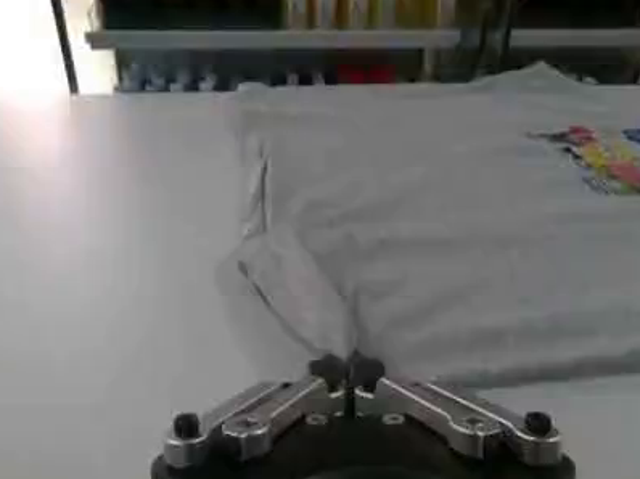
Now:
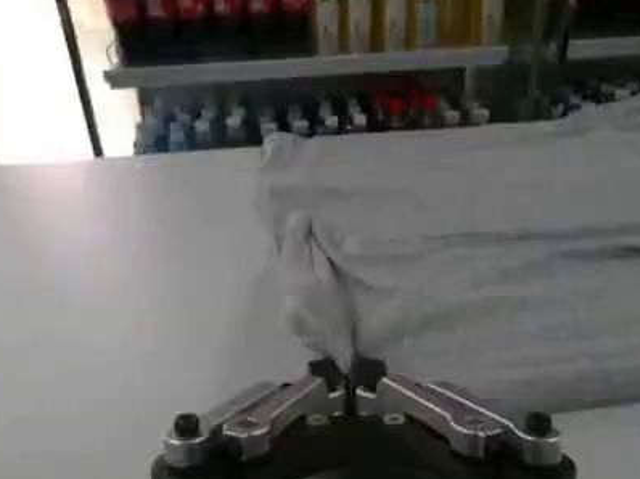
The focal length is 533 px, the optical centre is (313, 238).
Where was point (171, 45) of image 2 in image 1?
[150, 11]
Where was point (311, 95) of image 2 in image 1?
[279, 68]
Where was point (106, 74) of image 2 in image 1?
[87, 35]
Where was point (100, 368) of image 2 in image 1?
[102, 215]
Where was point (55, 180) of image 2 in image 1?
[55, 107]
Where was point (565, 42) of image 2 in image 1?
[508, 31]
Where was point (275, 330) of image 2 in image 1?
[225, 199]
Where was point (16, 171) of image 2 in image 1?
[22, 99]
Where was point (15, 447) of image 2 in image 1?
[49, 249]
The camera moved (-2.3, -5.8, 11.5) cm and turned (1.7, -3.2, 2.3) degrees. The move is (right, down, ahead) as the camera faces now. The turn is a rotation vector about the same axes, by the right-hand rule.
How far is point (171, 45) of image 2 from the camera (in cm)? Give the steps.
Match in image 1: (150, 11)
Lens distortion: small
Corrected for the turn = (150, 11) rotated by (-1.7, 3.2, -2.3) degrees = (175, 39)
Parallax in y = 39 - 45 = -6 px, too small to triangulate
Depth ≈ 113.8 cm
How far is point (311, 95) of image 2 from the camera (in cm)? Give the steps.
Match in image 1: (279, 68)
Lens distortion: small
Corrected for the turn = (279, 68) rotated by (-1.7, 3.2, -2.3) degrees = (303, 87)
Parallax in x = 303 - 311 = -8 px, too small to triangulate
Depth ≈ 140.9 cm
